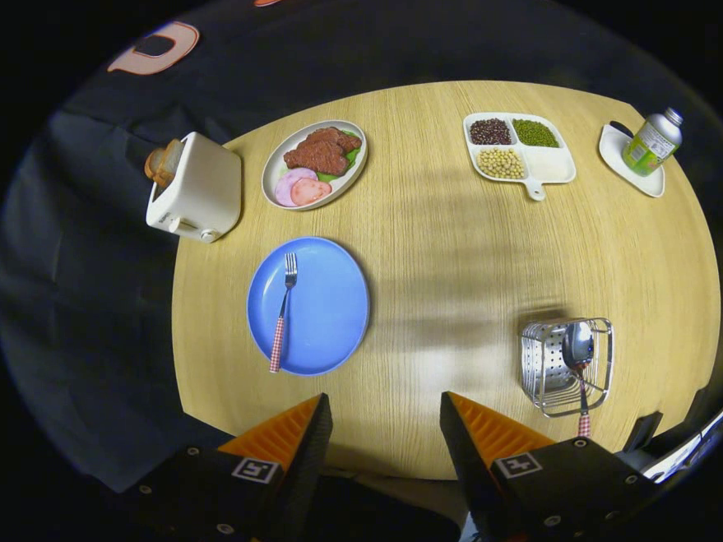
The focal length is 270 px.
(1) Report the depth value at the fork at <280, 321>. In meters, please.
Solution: 0.365
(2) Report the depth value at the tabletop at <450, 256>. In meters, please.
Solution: 0.326
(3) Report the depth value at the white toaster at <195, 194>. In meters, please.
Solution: 0.366
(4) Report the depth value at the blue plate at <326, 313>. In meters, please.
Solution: 0.365
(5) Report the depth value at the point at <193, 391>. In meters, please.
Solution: 0.465
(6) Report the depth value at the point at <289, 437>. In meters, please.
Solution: 0.087
